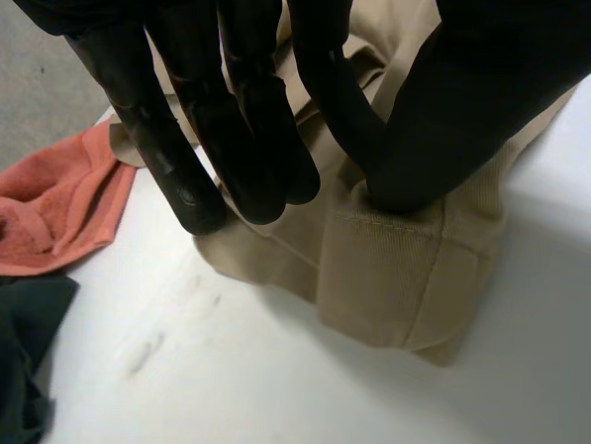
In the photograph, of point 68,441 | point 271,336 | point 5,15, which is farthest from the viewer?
point 5,15

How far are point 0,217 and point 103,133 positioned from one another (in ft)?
0.414

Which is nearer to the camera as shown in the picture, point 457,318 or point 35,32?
point 457,318

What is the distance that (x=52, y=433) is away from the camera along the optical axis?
0.688ft

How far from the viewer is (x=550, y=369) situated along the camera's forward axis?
9.4 centimetres

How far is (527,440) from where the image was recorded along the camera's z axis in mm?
88

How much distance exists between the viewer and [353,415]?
116mm

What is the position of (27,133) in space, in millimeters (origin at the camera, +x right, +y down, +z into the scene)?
(-423, -140, 620)

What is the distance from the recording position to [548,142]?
0.127m

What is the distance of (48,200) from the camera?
0.358 metres

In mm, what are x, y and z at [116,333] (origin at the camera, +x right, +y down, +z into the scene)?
(-104, 65, 225)

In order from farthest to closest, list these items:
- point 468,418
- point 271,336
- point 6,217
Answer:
point 6,217 > point 271,336 > point 468,418

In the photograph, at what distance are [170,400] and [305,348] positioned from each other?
0.235ft

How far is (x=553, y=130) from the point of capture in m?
0.128

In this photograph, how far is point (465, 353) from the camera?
0.349ft

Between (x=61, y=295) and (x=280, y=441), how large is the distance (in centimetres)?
22.8

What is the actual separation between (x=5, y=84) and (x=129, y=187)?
0.423 meters

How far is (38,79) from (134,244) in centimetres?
49.5

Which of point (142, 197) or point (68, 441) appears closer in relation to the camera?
point (68, 441)

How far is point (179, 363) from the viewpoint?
17.7 centimetres

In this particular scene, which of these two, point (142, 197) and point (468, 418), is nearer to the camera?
point (468, 418)

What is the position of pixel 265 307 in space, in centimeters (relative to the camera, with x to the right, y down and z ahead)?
(-1.2, 3.6, 16.3)

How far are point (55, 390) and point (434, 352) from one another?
0.228m
